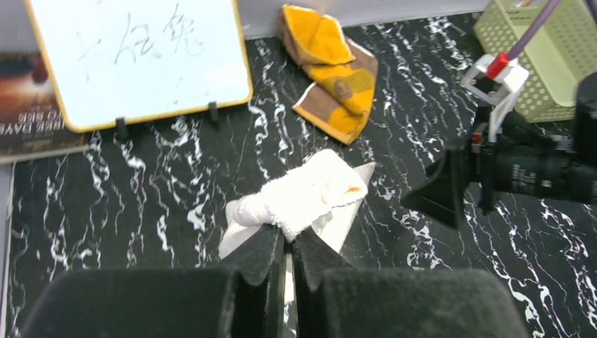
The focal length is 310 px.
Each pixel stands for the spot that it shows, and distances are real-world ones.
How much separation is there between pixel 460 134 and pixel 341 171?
0.561 metres

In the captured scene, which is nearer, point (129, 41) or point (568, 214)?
point (129, 41)

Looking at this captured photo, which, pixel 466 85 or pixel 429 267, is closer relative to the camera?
pixel 466 85

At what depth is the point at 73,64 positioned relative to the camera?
457 millimetres

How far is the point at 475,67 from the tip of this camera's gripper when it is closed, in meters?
0.240

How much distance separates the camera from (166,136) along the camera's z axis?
1.691 ft

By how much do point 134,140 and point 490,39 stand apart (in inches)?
29.68

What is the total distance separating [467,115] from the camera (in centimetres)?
60.7

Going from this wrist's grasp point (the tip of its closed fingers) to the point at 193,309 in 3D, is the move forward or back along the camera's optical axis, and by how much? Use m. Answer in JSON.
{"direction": "back", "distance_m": 0.117}

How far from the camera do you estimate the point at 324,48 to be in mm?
597

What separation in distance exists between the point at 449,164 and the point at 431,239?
0.242m

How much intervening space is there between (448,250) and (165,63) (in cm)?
55.1

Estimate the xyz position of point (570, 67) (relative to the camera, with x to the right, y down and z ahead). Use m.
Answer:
(0.630, -0.236, 0.683)

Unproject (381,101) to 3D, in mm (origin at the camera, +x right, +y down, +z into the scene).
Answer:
(173, -139, 596)

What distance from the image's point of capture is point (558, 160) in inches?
10.47

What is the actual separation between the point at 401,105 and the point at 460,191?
0.328 metres

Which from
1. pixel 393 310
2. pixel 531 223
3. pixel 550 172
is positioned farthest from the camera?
pixel 531 223

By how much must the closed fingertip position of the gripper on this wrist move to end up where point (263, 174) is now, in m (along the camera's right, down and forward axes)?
(-0.047, -0.015, 0.360)

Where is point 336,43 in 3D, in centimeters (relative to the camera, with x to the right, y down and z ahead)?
(8.7, -25.8, 61.0)

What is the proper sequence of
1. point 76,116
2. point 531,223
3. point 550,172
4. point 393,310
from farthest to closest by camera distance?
point 531,223, point 76,116, point 550,172, point 393,310

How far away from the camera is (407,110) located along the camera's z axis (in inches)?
23.42

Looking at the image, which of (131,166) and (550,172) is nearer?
(550,172)

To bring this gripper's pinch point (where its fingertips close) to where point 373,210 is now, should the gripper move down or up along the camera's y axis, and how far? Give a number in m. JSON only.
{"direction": "down", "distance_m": 0.045}

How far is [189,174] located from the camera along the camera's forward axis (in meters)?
0.495

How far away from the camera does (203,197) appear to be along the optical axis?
1.583ft

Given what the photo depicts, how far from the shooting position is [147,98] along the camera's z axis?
48.9 cm

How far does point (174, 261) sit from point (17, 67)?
0.439 m
